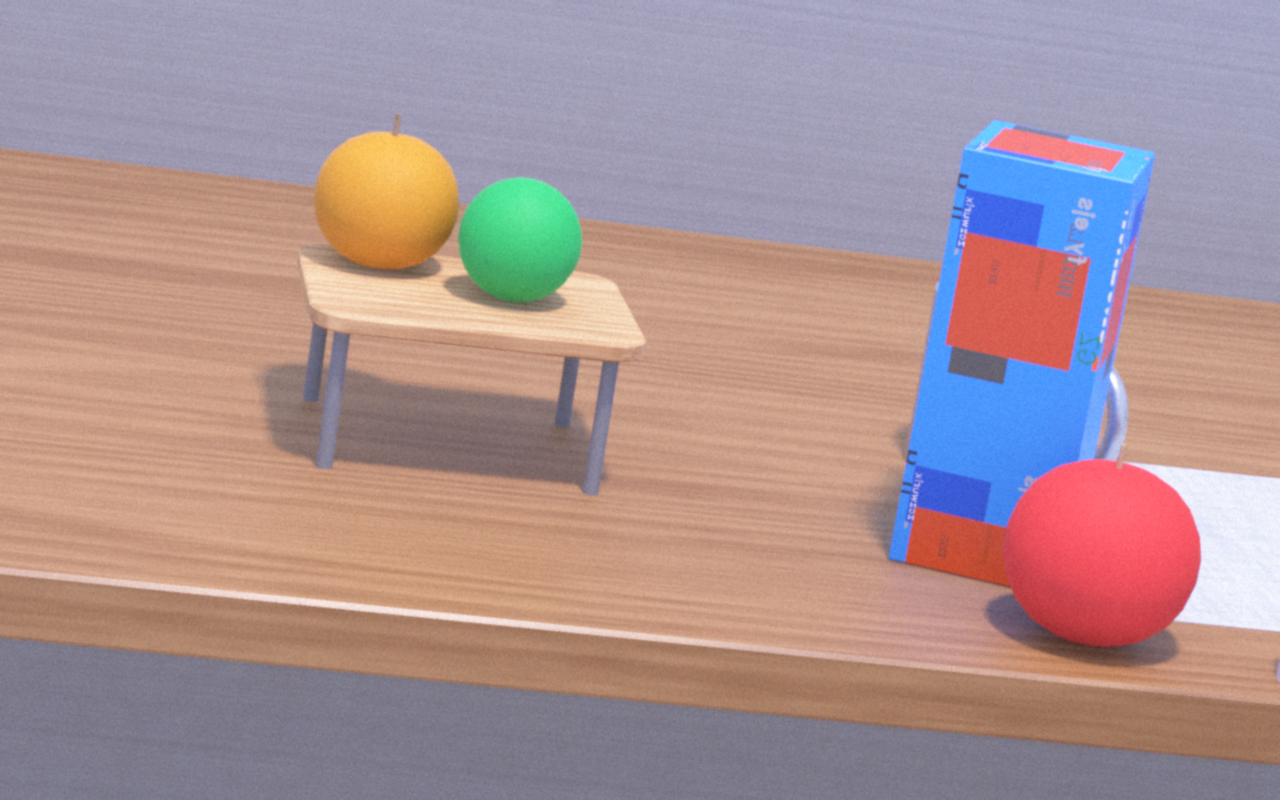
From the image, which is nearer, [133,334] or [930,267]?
[133,334]

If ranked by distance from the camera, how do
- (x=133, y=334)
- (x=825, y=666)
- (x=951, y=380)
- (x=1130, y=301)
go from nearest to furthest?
(x=825, y=666) < (x=951, y=380) < (x=133, y=334) < (x=1130, y=301)

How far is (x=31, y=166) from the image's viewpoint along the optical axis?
2.000 metres

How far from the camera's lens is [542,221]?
5.108ft

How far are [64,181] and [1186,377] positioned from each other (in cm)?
64.7

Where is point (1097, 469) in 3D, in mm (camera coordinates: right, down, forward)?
(193, 29, 1461)

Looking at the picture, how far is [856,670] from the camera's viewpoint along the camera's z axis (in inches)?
55.94

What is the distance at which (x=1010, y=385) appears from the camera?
1513 mm

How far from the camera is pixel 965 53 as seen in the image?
2.083 meters

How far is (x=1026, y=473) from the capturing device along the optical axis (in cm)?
152.0

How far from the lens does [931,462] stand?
1.530 metres

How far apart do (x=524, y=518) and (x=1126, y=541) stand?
268 millimetres

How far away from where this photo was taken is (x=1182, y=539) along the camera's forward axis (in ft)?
4.751

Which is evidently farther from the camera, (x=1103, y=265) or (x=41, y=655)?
(x=41, y=655)

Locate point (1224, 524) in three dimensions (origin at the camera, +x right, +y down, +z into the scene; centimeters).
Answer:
(28.3, 6.0, 167.8)

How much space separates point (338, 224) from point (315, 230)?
1.249 ft

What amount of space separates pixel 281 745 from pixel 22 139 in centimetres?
41.6
